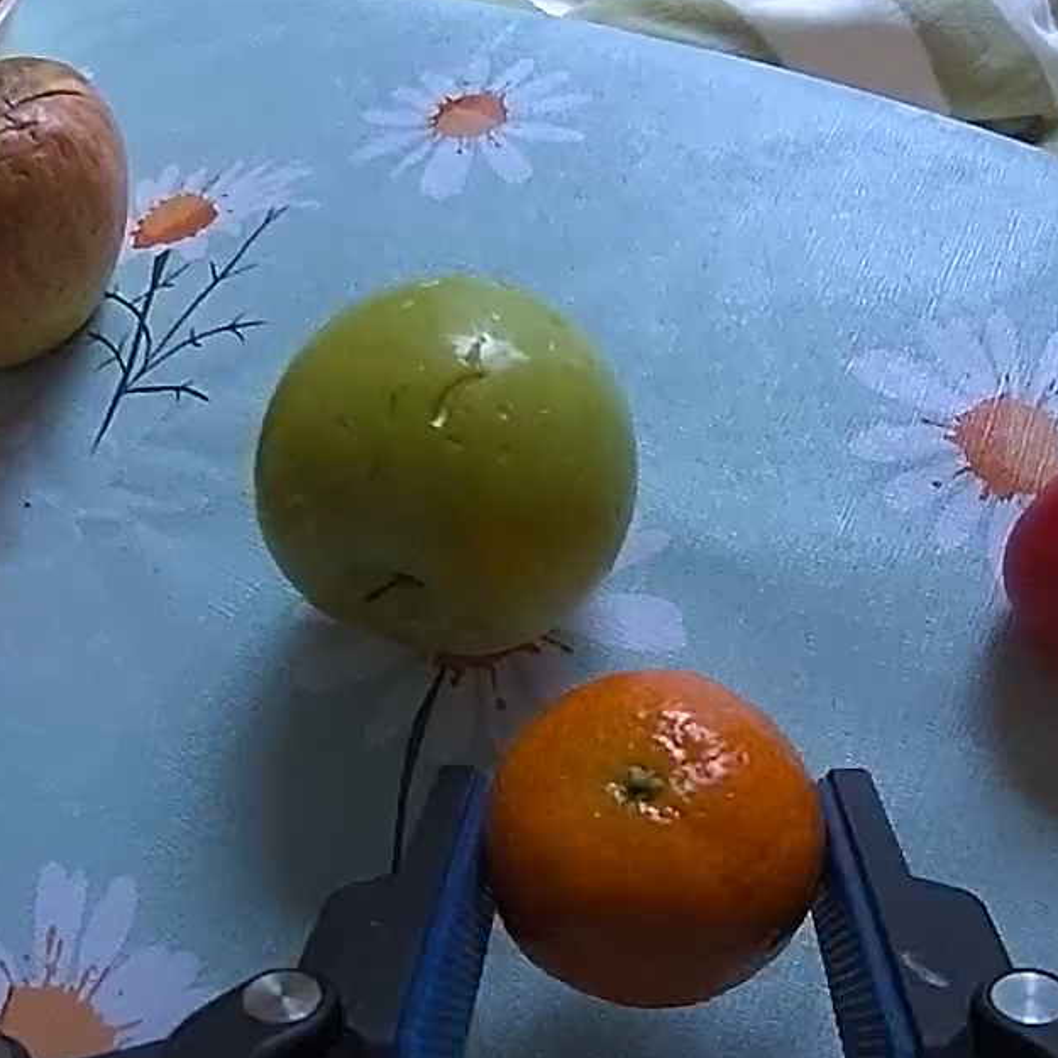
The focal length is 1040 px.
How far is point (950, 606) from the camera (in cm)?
16.2
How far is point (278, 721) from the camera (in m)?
0.157
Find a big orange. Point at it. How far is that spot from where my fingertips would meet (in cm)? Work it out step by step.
Where the fingertips would meet: at (651, 828), depth ≈ 12.9 cm
Big orange: at (655, 816), depth ≈ 10.2 cm
Ahead = object depth − fingertip depth = 10.2 − 12.9 = -2.7 cm
Right of the fingertips ≈ 0.0 cm
Down from the fingertips ≈ -0.9 cm
Straight-line distance = √(ahead² + right² + down²) = √((-2.7)² + 0.0² + (-0.9)²) = 2.8 cm
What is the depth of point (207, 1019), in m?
0.074
